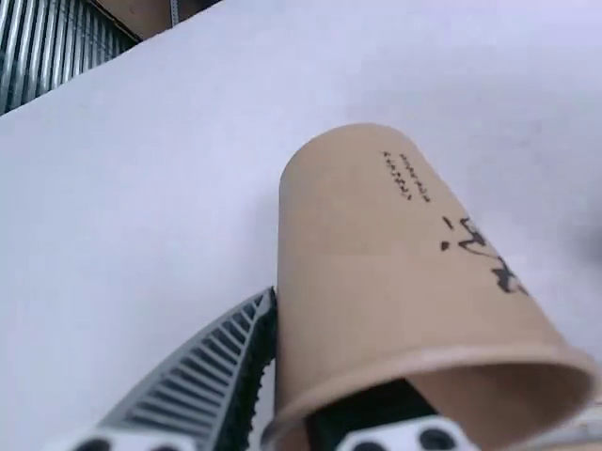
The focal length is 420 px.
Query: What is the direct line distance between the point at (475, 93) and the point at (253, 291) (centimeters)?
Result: 14.7
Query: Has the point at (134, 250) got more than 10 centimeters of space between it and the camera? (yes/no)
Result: yes
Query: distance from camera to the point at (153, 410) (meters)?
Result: 0.084
